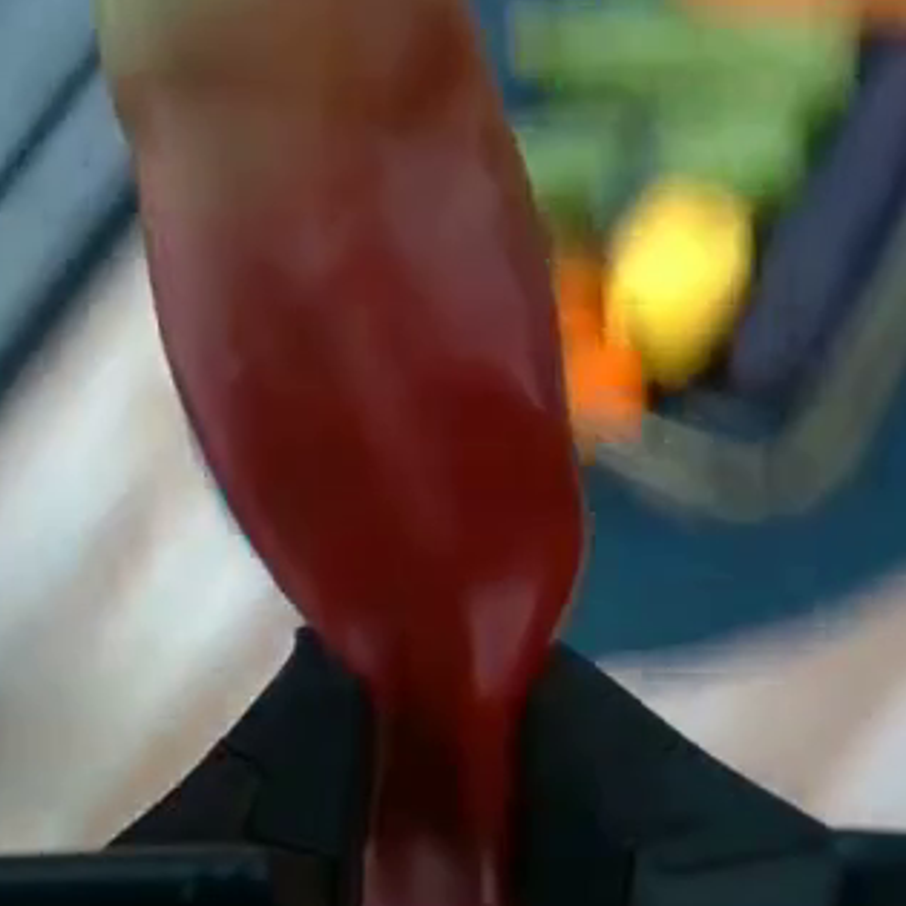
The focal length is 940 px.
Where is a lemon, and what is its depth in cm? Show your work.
Location: (680, 268)
Endpoints: (614, 255), (736, 306)
Apparent size = √((736 - 614)² + (306 - 255)²) = 132 px
Real size ≈ 4.4 cm
Depth = focal length × real size / apparent size = 940 × 4.4 / 132 = 31.3 cm
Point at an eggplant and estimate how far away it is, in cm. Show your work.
Location: (826, 240)
Endpoints: (801, 199), (883, 240)
Apparent size = √((883 - 801)² + (240 - 199)²) = 92 px
Real size ≈ 3.0 cm
Depth = focal length × real size / apparent size = 940 × 3.0 / 92 = 30.7 cm
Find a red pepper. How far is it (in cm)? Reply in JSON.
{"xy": [349, 245], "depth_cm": 8.0}
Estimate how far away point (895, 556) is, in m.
0.299
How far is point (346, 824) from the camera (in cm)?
6.8
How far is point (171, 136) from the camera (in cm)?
8.0
